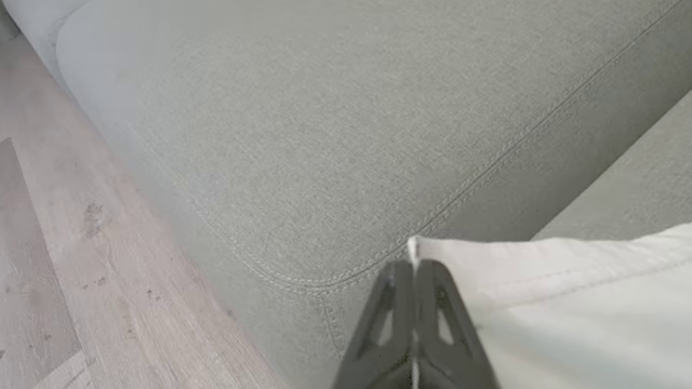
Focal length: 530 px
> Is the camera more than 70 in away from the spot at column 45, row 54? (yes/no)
no
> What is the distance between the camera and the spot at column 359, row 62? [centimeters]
49.6 cm
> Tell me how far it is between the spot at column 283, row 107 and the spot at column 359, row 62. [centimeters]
8.1 cm
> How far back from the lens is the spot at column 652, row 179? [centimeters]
28.0 cm
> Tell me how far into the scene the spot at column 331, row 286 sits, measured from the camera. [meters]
0.362 m
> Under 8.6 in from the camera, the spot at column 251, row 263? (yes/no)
no
